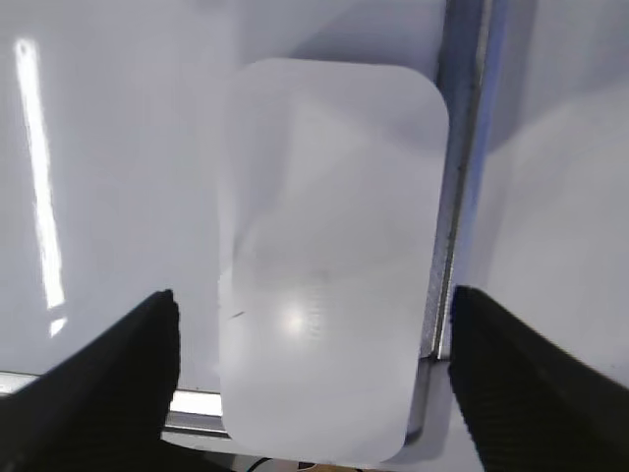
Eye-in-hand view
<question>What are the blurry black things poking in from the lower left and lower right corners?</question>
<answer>The gripper's fingers</answer>
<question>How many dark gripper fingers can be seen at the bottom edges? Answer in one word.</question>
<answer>Two</answer>
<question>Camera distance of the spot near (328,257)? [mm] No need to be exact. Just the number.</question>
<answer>137</answer>
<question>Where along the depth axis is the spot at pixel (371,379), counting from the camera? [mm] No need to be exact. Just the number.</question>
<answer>149</answer>
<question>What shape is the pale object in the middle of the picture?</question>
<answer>It is a rectangle with rounded corners.</answer>
